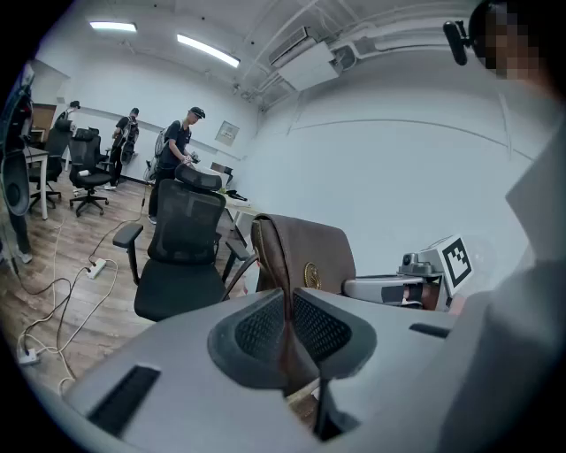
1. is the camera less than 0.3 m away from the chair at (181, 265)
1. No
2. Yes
1. No
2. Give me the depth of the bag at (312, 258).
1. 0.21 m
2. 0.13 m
2. 0.13 m
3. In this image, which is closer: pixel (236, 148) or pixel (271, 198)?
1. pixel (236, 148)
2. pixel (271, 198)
2. pixel (271, 198)
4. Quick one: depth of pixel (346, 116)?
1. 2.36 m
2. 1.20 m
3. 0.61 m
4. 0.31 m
2. 1.20 m
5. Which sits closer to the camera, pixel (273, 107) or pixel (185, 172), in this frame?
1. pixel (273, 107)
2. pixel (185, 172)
2. pixel (185, 172)
